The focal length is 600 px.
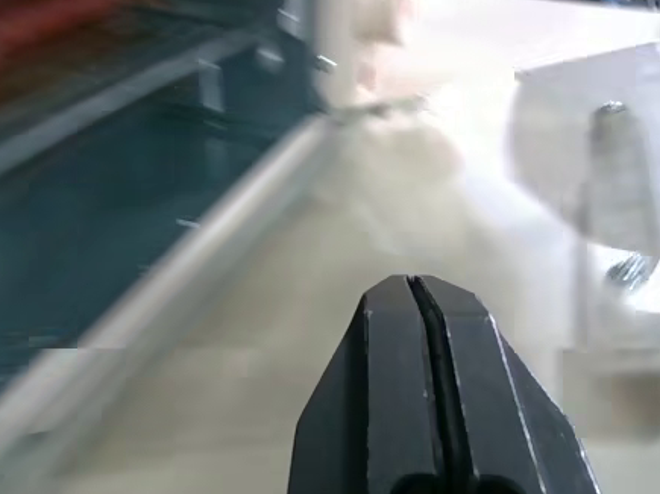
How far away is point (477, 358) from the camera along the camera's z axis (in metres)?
0.068

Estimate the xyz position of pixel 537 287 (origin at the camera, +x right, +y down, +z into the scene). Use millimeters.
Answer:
(93, 18, 263)

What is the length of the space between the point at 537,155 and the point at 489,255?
11.4 cm

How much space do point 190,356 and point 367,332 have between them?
0.157 meters

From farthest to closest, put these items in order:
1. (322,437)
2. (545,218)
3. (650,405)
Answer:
(545,218), (650,405), (322,437)

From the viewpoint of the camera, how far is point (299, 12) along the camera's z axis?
32.3 centimetres

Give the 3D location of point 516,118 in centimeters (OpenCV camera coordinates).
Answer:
(12.8, -8.8, 40.5)

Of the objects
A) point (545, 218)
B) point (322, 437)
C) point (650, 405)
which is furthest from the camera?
point (545, 218)

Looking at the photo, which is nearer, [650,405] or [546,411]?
[546,411]

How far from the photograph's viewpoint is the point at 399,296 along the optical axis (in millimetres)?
82

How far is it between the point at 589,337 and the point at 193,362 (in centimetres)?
15.5

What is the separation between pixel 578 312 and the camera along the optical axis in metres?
0.248

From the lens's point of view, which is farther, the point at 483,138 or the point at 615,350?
the point at 483,138

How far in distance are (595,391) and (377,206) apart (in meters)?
0.146

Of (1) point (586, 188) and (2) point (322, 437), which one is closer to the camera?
(2) point (322, 437)

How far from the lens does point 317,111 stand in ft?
1.213

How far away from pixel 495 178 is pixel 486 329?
0.936 ft

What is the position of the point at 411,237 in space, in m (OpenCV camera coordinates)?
(0.041, -0.005, 0.295)

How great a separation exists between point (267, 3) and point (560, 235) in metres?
0.196

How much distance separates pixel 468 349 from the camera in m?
0.070

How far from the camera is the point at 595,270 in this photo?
0.271 metres

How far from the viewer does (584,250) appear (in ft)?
0.937

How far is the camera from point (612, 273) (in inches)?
10.63
